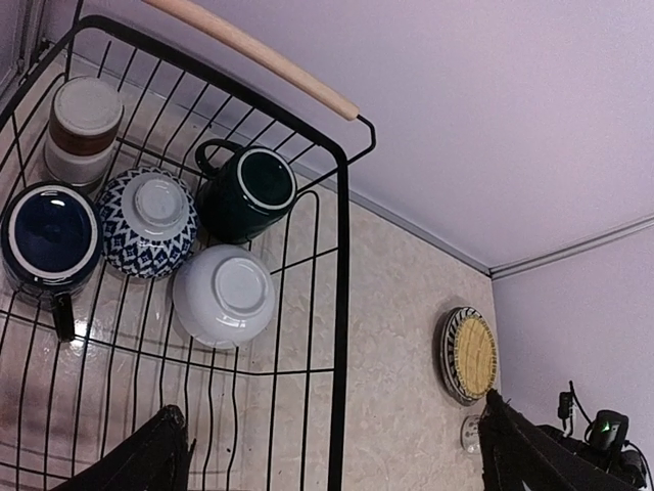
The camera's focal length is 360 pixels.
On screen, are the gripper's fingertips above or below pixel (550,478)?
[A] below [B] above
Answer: [B] above
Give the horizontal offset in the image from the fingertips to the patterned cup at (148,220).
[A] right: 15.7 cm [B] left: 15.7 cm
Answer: [B] left: 15.7 cm
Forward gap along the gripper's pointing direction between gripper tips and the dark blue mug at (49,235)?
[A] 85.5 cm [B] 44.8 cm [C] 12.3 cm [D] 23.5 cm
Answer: [C] 12.3 cm
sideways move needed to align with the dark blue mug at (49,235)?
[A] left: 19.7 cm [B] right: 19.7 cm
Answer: [A] left: 19.7 cm
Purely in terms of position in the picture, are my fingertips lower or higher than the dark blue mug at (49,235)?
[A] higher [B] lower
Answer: [B] lower
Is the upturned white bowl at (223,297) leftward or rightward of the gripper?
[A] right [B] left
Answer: [B] left
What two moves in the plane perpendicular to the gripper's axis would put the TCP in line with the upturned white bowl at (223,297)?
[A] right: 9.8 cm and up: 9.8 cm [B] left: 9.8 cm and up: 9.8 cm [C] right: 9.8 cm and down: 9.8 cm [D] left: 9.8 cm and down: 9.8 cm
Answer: [D] left: 9.8 cm and down: 9.8 cm
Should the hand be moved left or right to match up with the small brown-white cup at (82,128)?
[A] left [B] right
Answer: [A] left
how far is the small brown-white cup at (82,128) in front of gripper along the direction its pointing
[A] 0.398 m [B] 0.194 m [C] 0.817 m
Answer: [B] 0.194 m
